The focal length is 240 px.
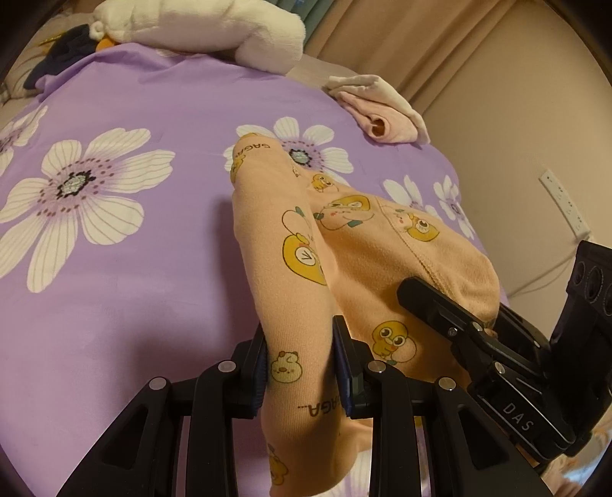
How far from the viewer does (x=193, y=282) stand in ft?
0.598

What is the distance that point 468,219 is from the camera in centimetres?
100.0

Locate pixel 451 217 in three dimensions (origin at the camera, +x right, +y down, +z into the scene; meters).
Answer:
(0.424, -0.131, 0.582)

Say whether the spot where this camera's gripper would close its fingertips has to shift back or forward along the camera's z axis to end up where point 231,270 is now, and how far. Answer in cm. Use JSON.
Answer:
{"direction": "forward", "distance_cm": 7.6}

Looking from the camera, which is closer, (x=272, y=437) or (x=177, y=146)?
(x=272, y=437)

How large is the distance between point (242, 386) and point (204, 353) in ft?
0.331

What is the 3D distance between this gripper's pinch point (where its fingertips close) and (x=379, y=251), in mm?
61

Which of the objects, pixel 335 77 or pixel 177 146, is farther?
pixel 335 77

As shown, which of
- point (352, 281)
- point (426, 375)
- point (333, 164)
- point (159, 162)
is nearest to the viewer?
point (426, 375)

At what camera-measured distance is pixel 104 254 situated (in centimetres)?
15.0

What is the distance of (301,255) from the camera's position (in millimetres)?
112

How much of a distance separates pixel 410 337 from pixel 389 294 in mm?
28

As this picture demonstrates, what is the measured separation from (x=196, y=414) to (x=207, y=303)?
0.135m

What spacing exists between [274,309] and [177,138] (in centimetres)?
30.3

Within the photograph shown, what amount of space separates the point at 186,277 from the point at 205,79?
404 millimetres

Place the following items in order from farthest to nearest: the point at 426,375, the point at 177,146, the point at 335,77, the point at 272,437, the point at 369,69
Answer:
the point at 369,69 → the point at 335,77 → the point at 177,146 → the point at 426,375 → the point at 272,437

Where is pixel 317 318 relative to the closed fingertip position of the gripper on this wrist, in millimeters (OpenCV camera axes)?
(6, -11, -31)

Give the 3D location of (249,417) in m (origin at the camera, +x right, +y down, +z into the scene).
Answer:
(-0.019, 0.053, 0.067)

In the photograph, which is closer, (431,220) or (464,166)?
(431,220)

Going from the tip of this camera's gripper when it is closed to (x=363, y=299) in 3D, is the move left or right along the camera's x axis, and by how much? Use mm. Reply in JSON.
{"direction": "right", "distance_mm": 35}

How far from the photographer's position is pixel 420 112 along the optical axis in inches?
47.32

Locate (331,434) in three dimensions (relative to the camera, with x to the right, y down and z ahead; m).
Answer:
(0.012, 0.079, 0.087)

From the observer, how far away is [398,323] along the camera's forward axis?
0.404 feet

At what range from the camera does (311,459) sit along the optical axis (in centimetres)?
7.9

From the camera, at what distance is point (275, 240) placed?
0.367 feet

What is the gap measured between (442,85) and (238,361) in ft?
5.754

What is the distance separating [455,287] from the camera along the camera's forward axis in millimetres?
113
